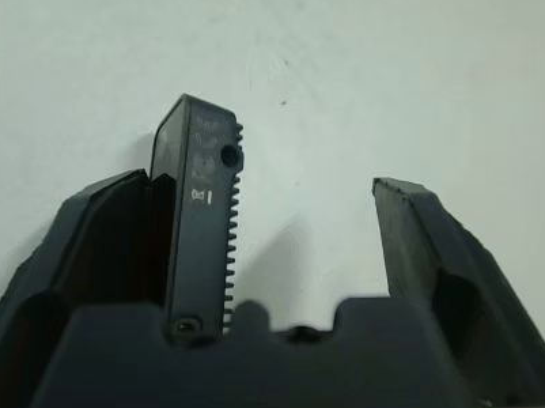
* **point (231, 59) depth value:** 11.2 centimeters.
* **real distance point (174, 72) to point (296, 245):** 5.5 centimeters.
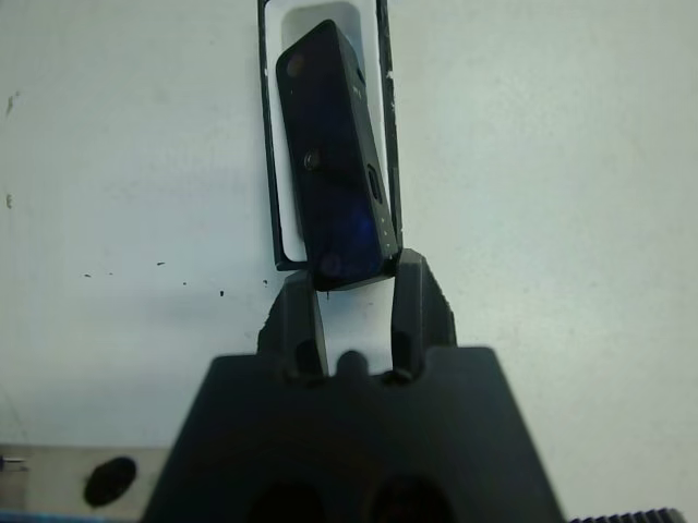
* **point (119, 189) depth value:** 14.7 centimeters.
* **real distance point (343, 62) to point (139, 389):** 16.1 centimeters.
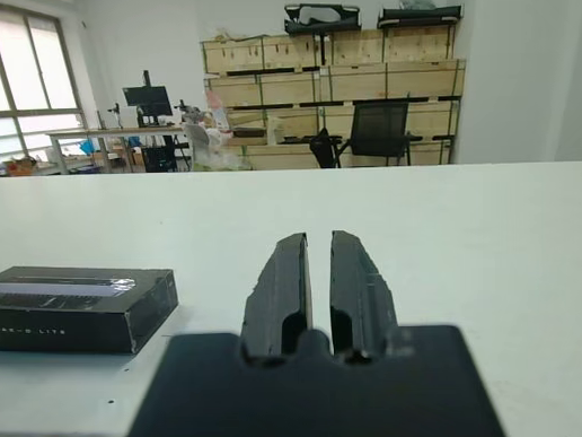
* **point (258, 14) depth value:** 300.7 centimeters.
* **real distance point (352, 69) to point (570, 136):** 159.7 centimeters.
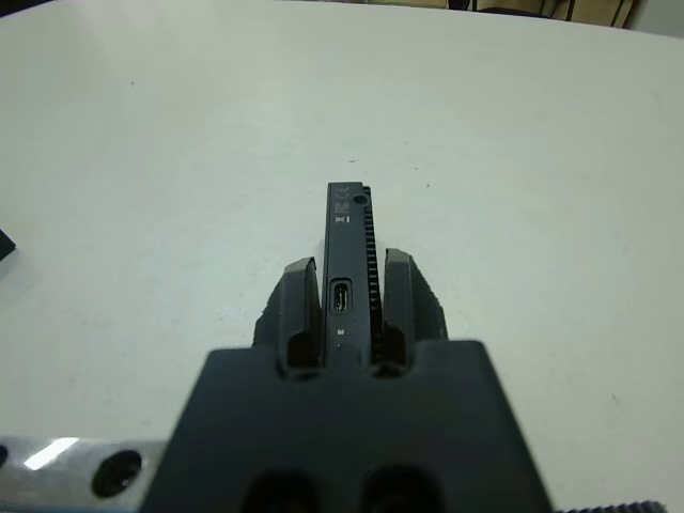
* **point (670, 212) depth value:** 17.9 centimeters.
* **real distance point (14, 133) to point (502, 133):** 36.5 centimeters.
